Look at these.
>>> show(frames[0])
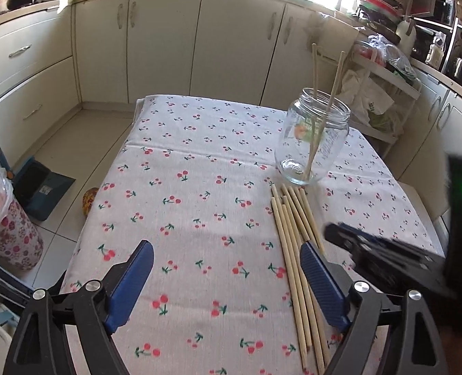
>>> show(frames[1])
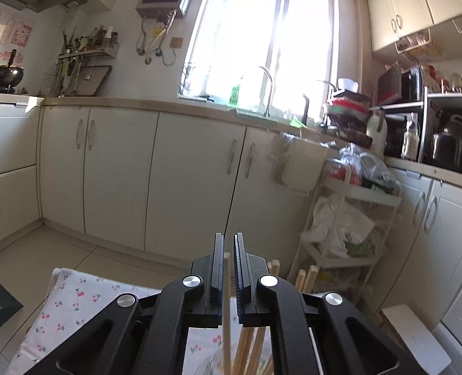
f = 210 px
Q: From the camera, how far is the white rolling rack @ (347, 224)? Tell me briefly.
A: 69 centimetres.
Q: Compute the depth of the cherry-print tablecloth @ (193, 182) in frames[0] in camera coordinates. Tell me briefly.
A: The camera is 25 centimetres from the cherry-print tablecloth @ (193, 182) in frames[0].
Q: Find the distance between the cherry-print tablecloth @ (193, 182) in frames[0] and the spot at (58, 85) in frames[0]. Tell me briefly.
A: I'd say 118 centimetres.
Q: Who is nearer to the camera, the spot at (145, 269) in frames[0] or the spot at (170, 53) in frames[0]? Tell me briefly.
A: The spot at (145, 269) in frames[0], I think.
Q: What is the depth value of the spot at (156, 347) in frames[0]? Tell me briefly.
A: I'd say 12 centimetres.
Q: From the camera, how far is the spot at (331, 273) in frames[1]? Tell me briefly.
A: Its depth is about 80 centimetres.
